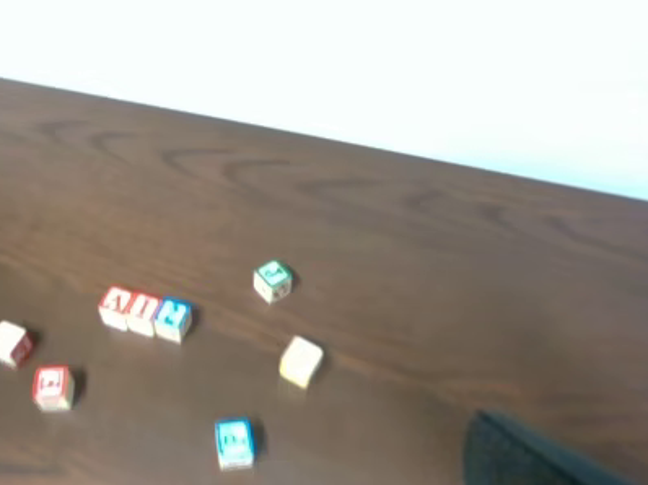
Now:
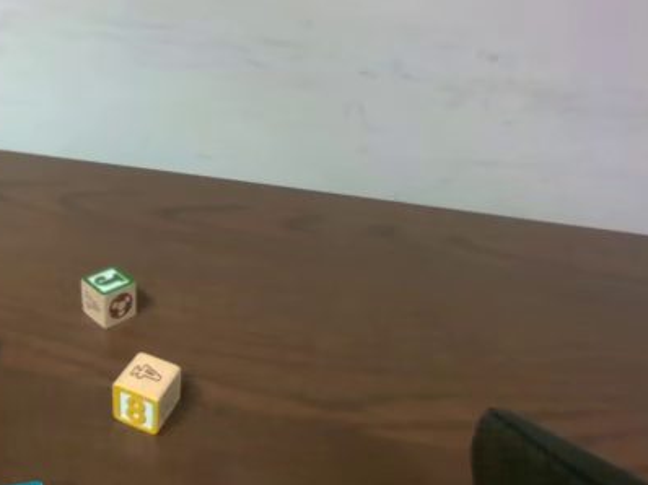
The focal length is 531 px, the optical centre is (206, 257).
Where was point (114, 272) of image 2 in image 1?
[276, 265]
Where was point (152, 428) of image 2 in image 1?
[303, 385]
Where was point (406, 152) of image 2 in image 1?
[528, 134]
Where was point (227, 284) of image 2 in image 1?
[355, 266]
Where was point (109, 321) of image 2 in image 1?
[273, 299]
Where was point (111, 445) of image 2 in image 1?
[279, 392]
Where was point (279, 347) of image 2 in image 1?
[388, 327]
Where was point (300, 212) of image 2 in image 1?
[421, 187]
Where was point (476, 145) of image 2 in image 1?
[598, 134]
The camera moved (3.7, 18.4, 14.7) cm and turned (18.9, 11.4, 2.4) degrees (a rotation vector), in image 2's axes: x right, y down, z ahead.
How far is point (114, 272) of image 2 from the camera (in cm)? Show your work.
In image 1: (276, 265)
Lens distortion: small
Without the rotation = (276, 265) rotated by (-18.9, -11.4, -2.4) degrees = (174, 447)
Shift in y = 447 - 272 = 175 px
Pixels from centre = 447 - 257 = 190 px
Depth = (focal length * move down - pixels from centre * move ahead) / shift = (531 * 18.4 - 190 * 14.7) / 175 = (9770.4 - 2793) / 175 = 6977.4 / 175 = 39.9 cm
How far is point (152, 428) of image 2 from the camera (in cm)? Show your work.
In image 1: (303, 385)
Lens distortion: small
Without the rotation = (303, 385) rotated by (-18.9, -11.4, -2.4) degrees = (212, 588)
Shift in y = 588 - 428 = 160 px
Pixels from centre = 588 - 257 = 331 px
Depth = (focal length * move down - pixels from centre * move ahead) / shift = (531 * 18.4 - 331 * 14.7) / 160 = (9770.4 - 4865.7) / 160 = 4904.7 / 160 = 30.7 cm
